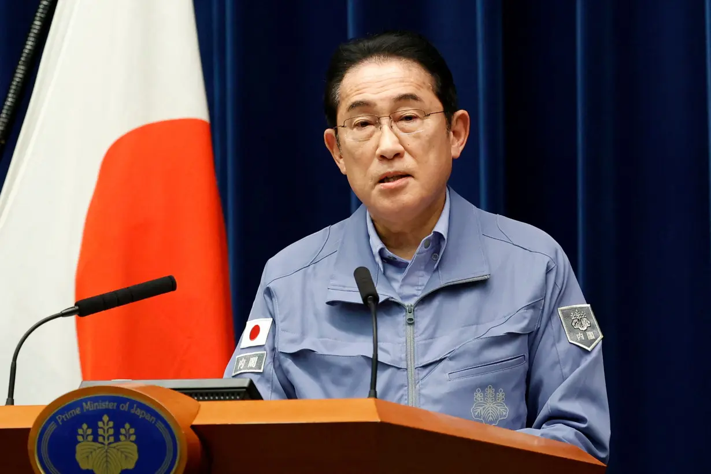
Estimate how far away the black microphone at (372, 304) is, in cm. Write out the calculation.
Edge pixels: (360, 266), (376, 398)
Physical size across the view ≈ 14.9 cm
Size in pixels = √((376 - 360)² + (398 - 266)²) = 133 px
Focal length ≈ 4400 px
Distance = focal length · physical size / size in pixels = 4400 · 14.9 / 133 = 492.9 cm
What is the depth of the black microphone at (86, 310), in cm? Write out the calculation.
Edge pixels: (6, 399), (175, 279)
Physical size across the view ≈ 23.6 cm
Size in pixels = √((175 - 6)² + (399 - 279)²) = 207 px
Distance = focal length · physical size / size in pixels = 4400 · 23.6 / 207 = 501.6 cm
